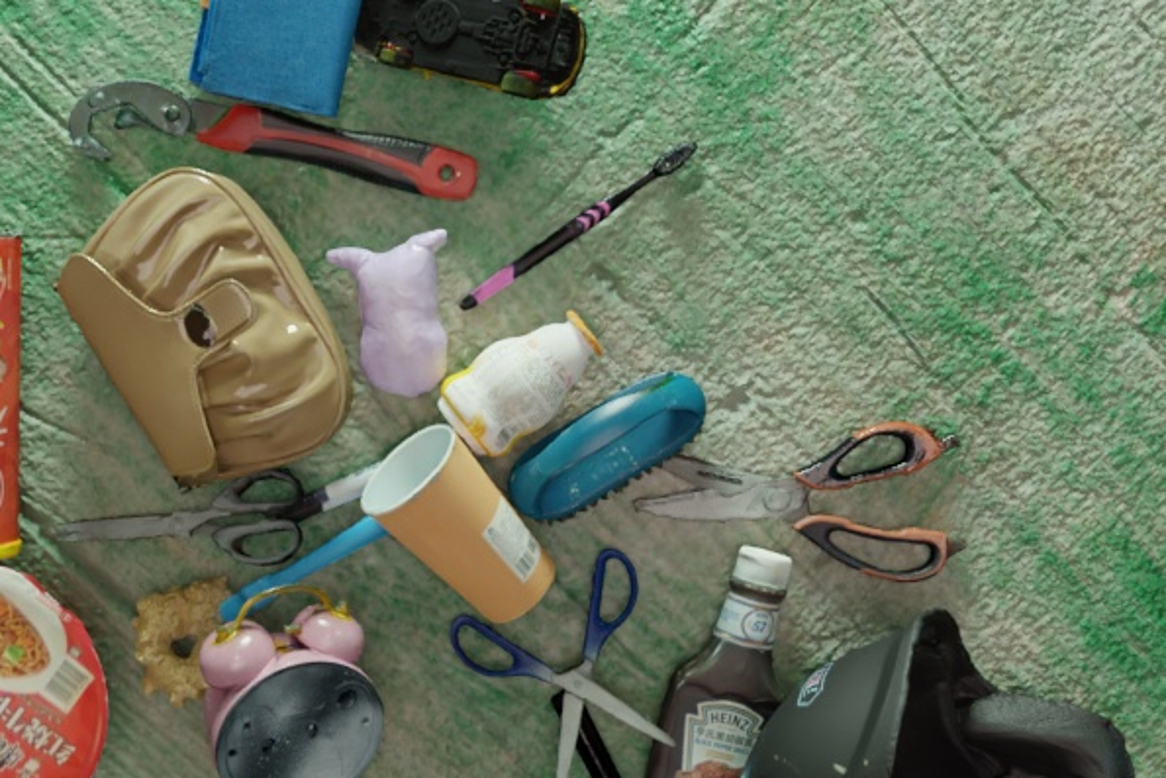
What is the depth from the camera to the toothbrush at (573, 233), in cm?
119.1
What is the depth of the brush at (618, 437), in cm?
117.5
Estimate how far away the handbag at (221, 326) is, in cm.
116.6
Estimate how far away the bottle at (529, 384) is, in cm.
118.0
